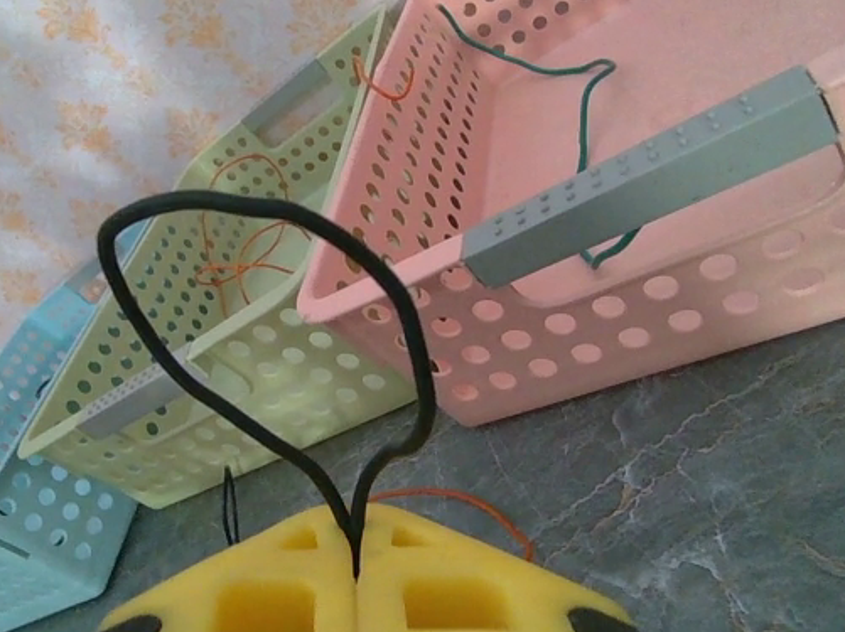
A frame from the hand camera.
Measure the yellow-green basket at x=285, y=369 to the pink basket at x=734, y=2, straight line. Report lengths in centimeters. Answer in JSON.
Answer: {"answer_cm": 26.3}
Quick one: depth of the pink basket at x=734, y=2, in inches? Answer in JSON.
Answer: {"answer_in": 11.8}
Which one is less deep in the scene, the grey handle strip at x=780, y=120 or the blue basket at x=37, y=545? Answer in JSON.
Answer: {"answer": "grey handle strip"}
